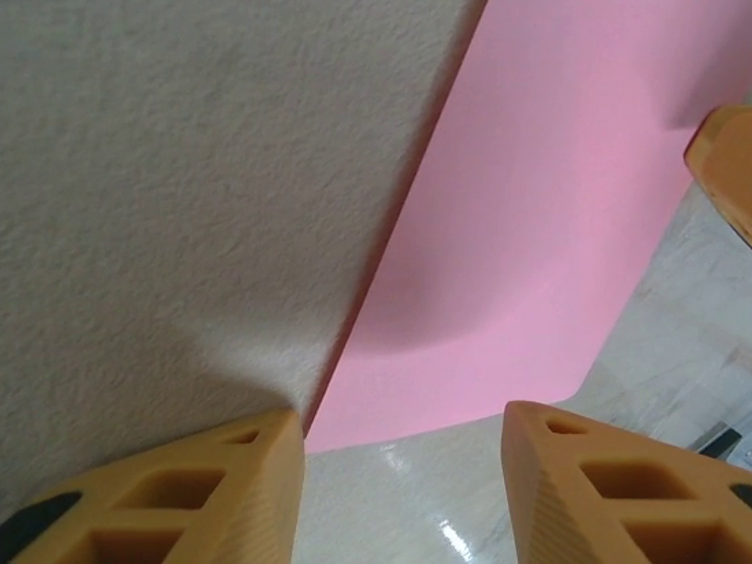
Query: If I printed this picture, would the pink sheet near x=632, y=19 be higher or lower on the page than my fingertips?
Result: higher
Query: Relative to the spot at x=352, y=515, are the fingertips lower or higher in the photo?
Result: higher
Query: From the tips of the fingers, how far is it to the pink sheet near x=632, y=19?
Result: approx. 8.2 cm
